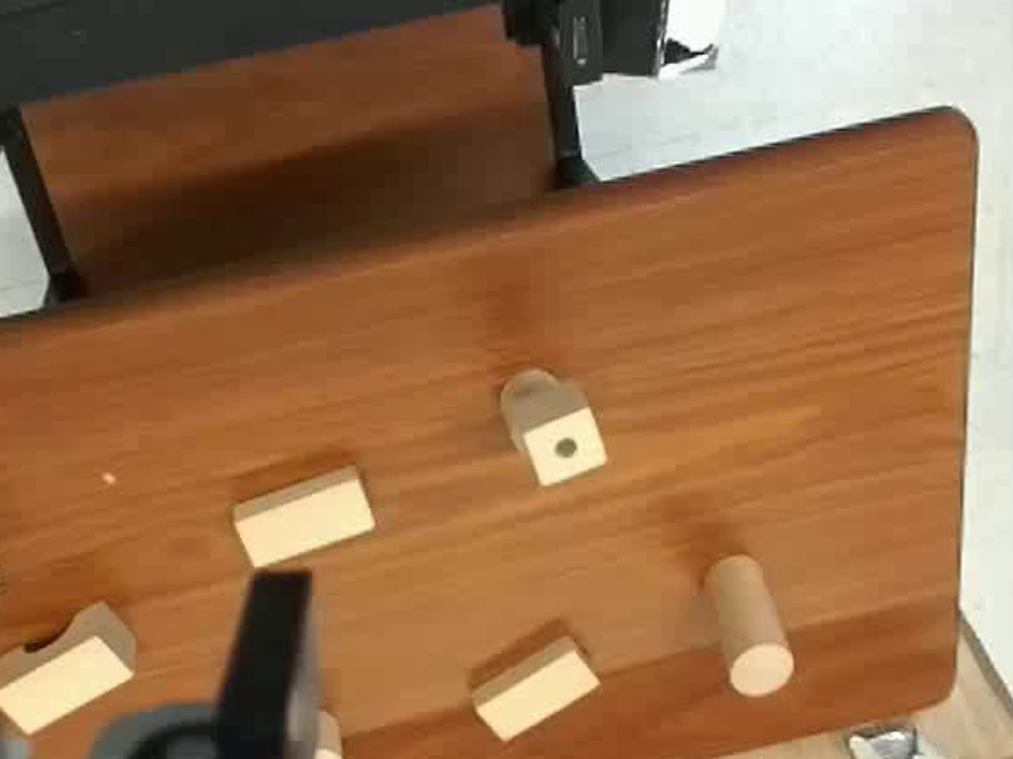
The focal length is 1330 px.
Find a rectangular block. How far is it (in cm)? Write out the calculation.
Pixel: (300, 516)
Endpoints: (240, 538), (366, 496)
Apparent size = √((366 - 240)² + (538 - 496)²) = 133 px
Real size ≈ 6.1 cm
Depth = focal length × real size / apparent size = 1330 × 6.1 / 133 = 61.0 cm
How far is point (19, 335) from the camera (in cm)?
57.0
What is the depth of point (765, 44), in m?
1.330
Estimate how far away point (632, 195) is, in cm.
57.2
